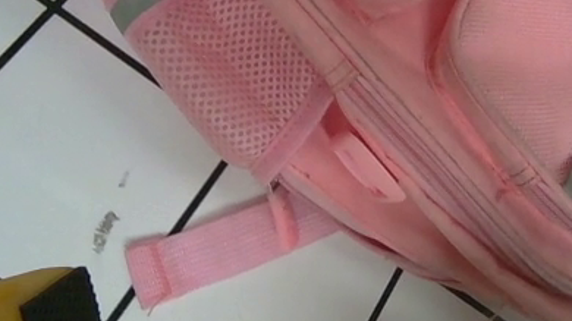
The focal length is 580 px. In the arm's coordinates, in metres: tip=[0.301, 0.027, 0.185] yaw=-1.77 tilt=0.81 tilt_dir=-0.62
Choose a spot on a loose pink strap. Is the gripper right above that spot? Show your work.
Loose pink strap: pixel (210, 251)
Going straight down, the gripper lands at: (208, 260)
Gap right in the picture ≈ 0.001 m
Gap up in the picture ≈ 0.003 m
Picture right, in the arm's axes = (cos(yaw), sin(yaw)) = (cos(-1.77), sin(-1.77)) = (-0.198, -0.980)
Picture up, in the arm's axes = (-sin(yaw), cos(yaw)) = (0.980, -0.198)
Move = gap right × picture right + gap up × picture up = 0.001 × (-0.198, -0.980) + 0.003 × (0.980, -0.198) = (0.003, -0.002) m
Target = tip + move = (0.301, 0.027) + (0.003, -0.002) = (0.304, 0.025) m
Distance to move = √(0.003² + (-0.002)²) = 0.004 m
Lined up (within 0.02 m)? 0.004 < 0.02, so yes
